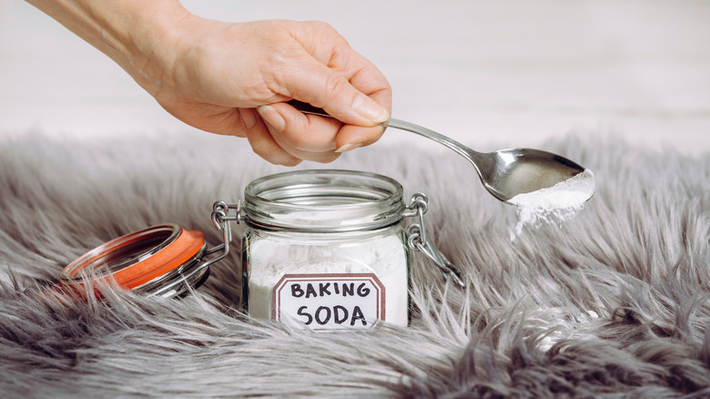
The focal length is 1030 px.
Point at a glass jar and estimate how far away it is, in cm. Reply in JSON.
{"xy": [287, 250], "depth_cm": 49.1}
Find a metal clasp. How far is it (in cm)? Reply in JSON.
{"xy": [424, 240], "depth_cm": 51.8}
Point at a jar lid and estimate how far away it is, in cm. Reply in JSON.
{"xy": [145, 260], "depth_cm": 50.3}
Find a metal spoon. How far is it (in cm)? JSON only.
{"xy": [496, 163], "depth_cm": 55.2}
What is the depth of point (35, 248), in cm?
59.1
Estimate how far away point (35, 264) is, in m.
0.568
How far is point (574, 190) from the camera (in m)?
0.540
